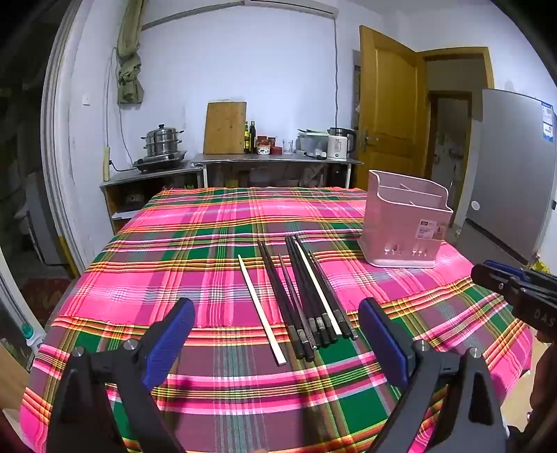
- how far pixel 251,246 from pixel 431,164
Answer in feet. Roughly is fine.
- ~12ft
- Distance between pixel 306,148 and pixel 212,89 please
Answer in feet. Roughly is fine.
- ~3ft
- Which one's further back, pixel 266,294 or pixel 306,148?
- pixel 306,148
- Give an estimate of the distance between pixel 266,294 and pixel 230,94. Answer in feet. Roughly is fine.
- ~6ft
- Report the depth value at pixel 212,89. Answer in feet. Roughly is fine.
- ~4ft
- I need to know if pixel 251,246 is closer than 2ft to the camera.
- yes
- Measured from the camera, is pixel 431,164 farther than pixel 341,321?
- yes
